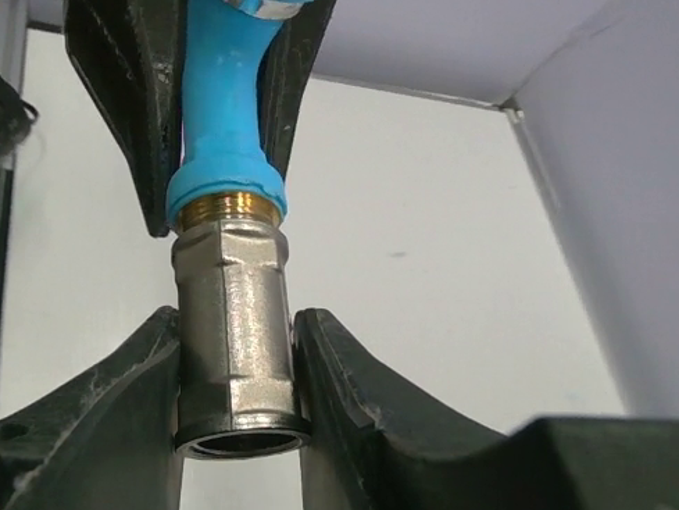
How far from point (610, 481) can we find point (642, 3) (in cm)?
92.9

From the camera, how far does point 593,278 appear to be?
843 millimetres

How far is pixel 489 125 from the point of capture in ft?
3.032

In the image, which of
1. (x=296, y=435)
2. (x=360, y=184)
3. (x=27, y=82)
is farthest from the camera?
(x=360, y=184)

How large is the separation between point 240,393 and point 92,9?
0.126 meters

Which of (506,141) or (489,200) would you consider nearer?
(489,200)

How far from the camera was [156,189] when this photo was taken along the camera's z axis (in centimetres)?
15.2

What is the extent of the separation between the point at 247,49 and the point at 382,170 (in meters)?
0.641

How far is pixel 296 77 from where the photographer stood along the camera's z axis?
162 millimetres

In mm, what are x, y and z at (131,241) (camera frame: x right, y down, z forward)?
(-206, -14, 571)

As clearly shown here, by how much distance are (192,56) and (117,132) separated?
4.1 cm

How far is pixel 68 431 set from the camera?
0.068 meters

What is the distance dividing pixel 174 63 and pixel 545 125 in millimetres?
887

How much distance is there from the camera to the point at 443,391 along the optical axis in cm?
65.7

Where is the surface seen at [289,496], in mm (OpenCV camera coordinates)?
(-45, 211, 526)

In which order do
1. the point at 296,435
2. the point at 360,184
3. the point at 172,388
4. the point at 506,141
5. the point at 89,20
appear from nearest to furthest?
the point at 172,388 → the point at 296,435 → the point at 89,20 → the point at 360,184 → the point at 506,141

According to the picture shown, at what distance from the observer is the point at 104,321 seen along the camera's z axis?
20.54 inches

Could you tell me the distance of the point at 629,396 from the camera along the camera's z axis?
773 mm

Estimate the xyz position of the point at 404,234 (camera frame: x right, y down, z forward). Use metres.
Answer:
(0.075, -0.025, 0.740)

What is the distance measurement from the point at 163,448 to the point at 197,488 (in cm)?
45.9

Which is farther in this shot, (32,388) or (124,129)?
(32,388)

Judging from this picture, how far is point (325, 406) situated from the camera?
0.275 ft

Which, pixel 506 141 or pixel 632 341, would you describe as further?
pixel 506 141
